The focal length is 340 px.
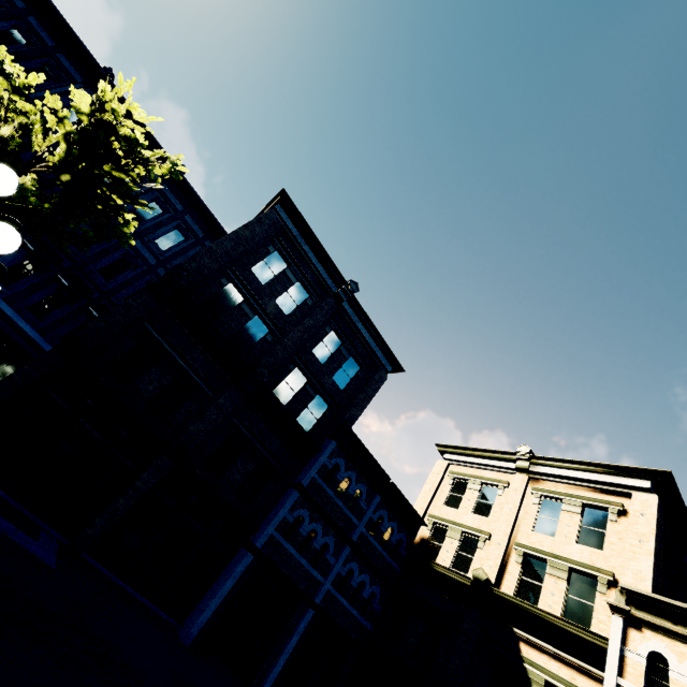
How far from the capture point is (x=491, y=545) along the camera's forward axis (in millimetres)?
16391

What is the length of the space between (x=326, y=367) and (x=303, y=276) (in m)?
4.78

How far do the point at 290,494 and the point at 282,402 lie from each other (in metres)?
4.01

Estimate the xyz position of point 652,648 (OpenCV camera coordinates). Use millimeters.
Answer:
(9581, 9481, 10664)

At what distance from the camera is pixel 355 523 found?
16.6 metres

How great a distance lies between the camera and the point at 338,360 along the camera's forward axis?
18.2 m

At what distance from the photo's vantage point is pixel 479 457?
20.8 meters

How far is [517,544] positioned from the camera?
51.8 feet

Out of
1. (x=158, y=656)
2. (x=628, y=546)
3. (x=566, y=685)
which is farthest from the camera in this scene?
(x=628, y=546)

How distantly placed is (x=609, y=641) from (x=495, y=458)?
9.24 m

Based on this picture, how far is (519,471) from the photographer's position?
61.1ft

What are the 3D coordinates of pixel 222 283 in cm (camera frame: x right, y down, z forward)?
(-520, -256, 1479)

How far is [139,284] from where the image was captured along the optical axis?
54.5 feet

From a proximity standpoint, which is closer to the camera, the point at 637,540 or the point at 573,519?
the point at 637,540

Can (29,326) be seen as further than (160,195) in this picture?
No

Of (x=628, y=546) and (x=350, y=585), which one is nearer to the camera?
(x=628, y=546)

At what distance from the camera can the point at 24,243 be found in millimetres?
13406

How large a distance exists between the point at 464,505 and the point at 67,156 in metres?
22.6

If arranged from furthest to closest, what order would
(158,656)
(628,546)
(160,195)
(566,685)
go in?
(160,195), (628,546), (566,685), (158,656)

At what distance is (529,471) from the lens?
60.0ft

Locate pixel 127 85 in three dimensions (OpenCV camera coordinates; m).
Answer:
(-5.83, -6.96, 9.26)

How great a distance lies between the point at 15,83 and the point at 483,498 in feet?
78.2

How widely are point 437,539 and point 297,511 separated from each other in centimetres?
860
